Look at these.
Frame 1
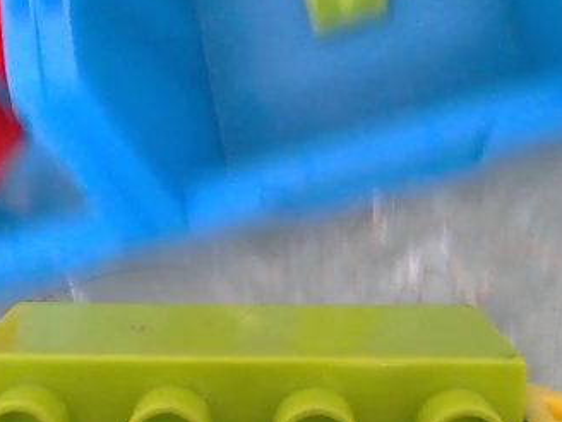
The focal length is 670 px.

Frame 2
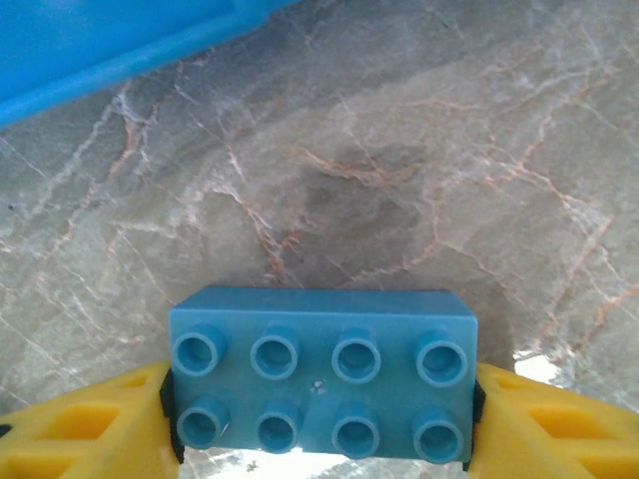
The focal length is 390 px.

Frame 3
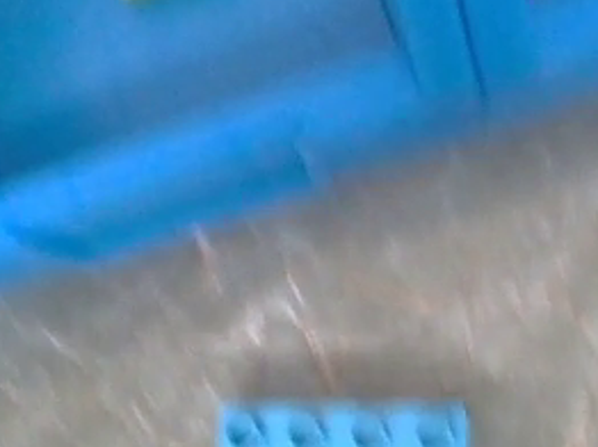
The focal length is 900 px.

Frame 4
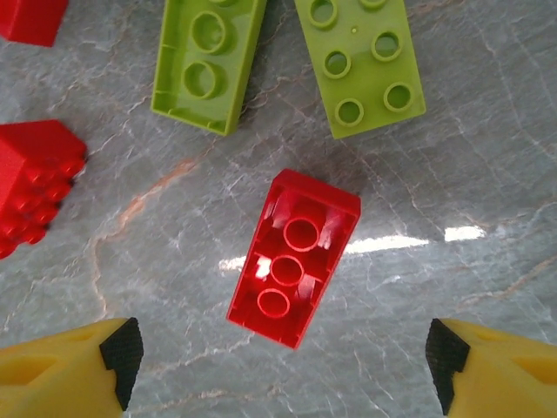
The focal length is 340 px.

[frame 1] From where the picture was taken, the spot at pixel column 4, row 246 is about 0.243 m away.
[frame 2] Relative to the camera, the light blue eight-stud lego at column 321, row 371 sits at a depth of 0.081 m.
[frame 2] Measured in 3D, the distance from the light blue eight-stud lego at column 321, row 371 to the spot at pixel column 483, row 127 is 0.066 m.
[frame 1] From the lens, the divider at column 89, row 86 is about 0.184 m away.
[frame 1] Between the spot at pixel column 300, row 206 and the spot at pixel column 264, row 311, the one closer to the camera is the spot at pixel column 264, row 311.
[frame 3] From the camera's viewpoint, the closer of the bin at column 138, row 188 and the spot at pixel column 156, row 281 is the bin at column 138, row 188.
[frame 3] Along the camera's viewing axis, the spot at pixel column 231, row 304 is 0.254 m out.
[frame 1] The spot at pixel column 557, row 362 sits 0.240 m from the camera.
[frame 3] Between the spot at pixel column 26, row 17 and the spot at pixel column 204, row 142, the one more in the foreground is the spot at pixel column 204, row 142.
